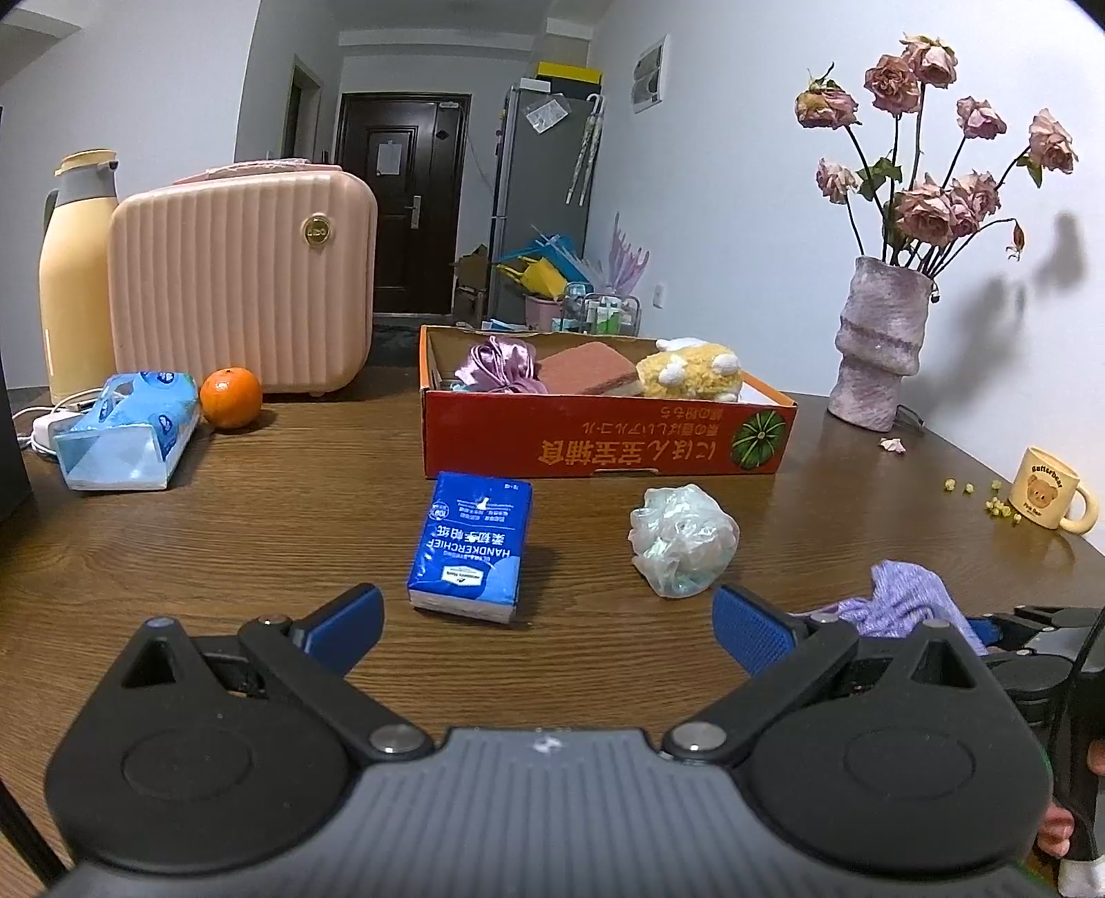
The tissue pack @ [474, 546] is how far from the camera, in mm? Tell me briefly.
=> The camera is separated from the tissue pack @ [474, 546] by 257 mm.
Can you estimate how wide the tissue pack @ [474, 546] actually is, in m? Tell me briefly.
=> The tissue pack @ [474, 546] measures 0.054 m across.
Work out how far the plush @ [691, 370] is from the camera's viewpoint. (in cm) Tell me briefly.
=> The camera sees the plush @ [691, 370] at a depth of 41.9 cm.
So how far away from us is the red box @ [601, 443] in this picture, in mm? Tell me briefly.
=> From the viewpoint of this photo, the red box @ [601, 443] is 402 mm away.
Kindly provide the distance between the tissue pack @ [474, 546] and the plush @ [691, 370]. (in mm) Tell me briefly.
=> The Euclidean distance from the tissue pack @ [474, 546] to the plush @ [691, 370] measures 255 mm.
